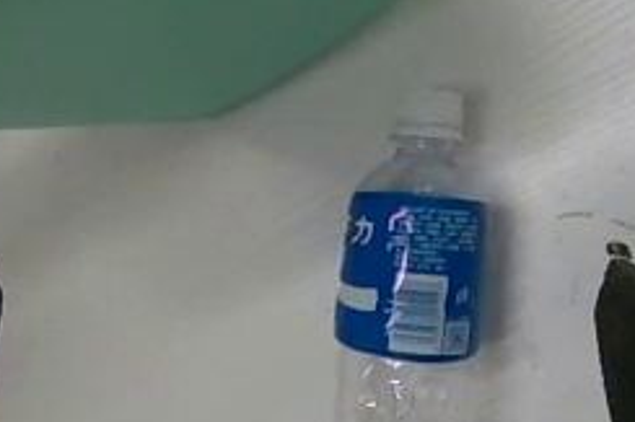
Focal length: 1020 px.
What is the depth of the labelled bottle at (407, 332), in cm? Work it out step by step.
Real size: about 6.2 cm
Edges: (334, 327), (479, 338)
Apparent size = sqrt((479 - 334)^2 + (338 - 327)^2) = 145 px
Distance = focal length * real size / apparent size = 1020 * 6.2 / 145 = 43.6 cm
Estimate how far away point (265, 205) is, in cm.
50.9
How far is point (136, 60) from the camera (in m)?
0.353
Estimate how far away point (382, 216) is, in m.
0.428
